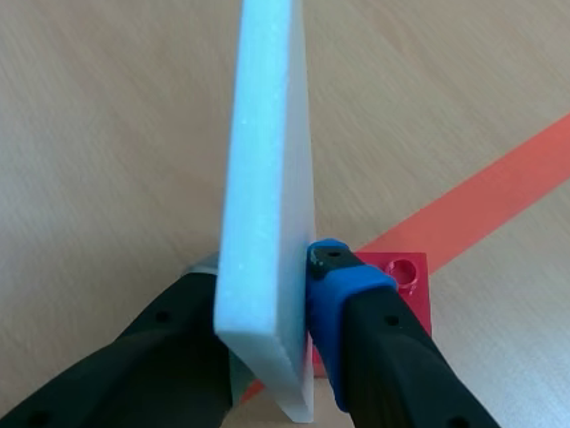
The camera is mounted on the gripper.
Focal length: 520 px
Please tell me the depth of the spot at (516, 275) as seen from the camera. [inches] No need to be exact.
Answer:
Roughly 7 inches.
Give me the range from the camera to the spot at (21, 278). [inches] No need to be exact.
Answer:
Depth: 7 inches.
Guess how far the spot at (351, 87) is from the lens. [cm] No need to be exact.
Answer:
It's roughly 21 centimetres from the lens.
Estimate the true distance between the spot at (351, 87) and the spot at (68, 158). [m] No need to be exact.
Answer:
About 0.11 metres, straight-line.
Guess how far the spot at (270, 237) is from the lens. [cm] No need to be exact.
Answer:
Somewhere near 7 centimetres.
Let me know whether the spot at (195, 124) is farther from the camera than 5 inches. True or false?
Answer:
true
